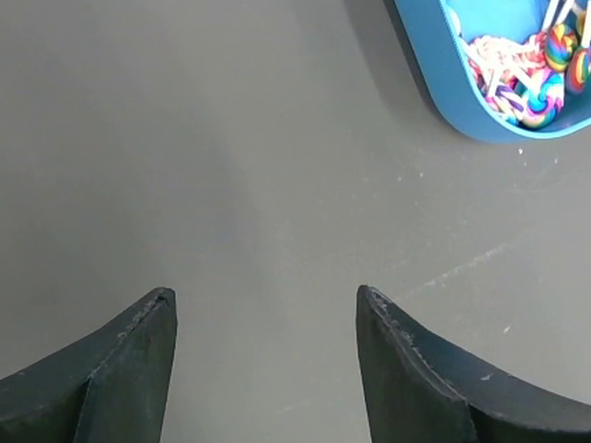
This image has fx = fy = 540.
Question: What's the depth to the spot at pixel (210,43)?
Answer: Approx. 24.4 centimeters.

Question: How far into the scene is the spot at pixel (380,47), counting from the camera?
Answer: Approx. 26.3 centimeters.

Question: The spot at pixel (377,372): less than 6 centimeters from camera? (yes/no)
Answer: No.

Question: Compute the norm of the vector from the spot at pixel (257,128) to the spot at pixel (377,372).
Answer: Approx. 15.5 centimeters.

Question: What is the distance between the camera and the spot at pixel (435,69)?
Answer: Approx. 24.8 centimeters.

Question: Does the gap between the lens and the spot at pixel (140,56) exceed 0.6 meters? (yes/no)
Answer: No.

